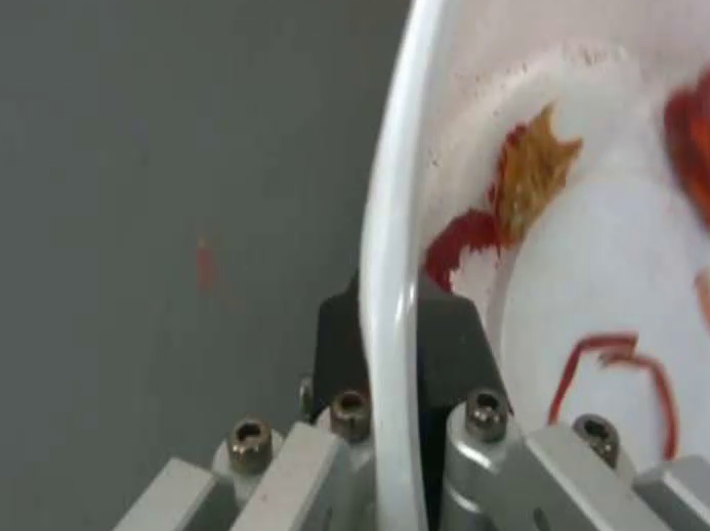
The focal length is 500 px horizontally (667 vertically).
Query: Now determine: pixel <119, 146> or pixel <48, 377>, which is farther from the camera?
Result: pixel <119, 146>
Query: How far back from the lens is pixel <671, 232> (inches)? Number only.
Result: 7.6
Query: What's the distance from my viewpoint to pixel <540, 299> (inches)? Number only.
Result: 7.3
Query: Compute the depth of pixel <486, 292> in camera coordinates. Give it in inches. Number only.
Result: 7.1
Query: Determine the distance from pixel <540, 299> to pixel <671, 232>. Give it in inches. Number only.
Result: 2.2
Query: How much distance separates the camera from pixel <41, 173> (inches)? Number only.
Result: 7.2
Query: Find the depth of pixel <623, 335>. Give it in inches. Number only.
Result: 7.4
